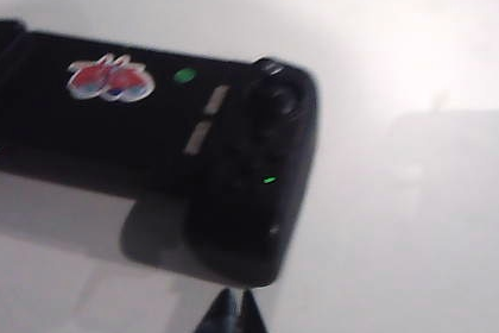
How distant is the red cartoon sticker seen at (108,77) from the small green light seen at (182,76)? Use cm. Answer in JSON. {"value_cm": 3.8}
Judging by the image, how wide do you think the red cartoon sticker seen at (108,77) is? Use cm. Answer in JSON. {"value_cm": 4.2}
